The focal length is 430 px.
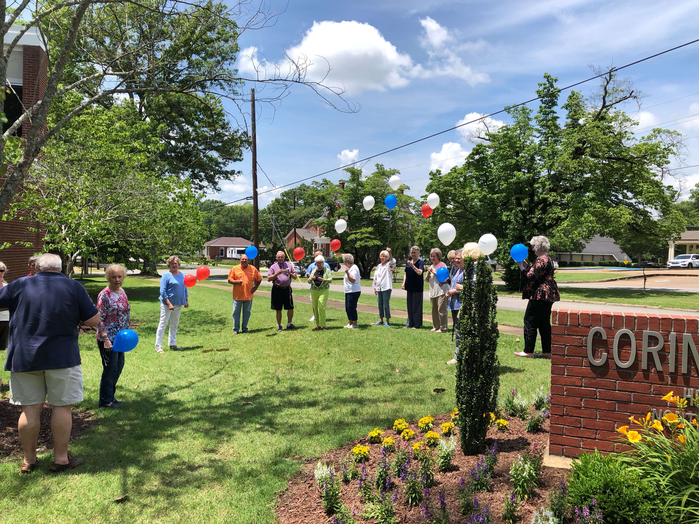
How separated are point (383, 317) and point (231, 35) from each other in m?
7.06

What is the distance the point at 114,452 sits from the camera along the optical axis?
4.09 meters

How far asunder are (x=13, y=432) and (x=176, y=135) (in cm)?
2942

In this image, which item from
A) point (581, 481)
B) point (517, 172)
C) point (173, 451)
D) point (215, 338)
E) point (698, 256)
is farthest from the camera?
point (698, 256)

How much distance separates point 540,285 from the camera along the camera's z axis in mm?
6805

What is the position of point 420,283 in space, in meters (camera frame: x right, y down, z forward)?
(1.65, 0.49, 9.93)

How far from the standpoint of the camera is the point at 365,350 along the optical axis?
7898mm

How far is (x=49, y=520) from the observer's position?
303 cm

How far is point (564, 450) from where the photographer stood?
351cm

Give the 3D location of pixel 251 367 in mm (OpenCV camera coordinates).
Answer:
(-1606, 1737, 7062)

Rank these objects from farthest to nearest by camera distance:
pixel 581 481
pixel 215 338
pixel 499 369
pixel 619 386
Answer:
pixel 215 338 > pixel 499 369 > pixel 619 386 > pixel 581 481

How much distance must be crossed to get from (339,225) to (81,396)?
11.0m

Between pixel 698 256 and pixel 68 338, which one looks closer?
pixel 68 338

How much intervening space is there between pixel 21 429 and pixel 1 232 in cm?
1083

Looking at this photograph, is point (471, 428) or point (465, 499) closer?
point (465, 499)

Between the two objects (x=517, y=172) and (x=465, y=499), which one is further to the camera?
(x=517, y=172)

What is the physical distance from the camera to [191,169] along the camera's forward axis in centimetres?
3062

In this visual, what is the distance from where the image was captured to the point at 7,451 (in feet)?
13.4

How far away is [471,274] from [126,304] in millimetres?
4330

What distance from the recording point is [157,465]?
12.6 feet

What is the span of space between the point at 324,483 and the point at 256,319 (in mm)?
8824

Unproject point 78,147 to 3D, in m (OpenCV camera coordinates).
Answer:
(-6.54, -2.76, 10.37)

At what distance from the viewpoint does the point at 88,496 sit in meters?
3.32
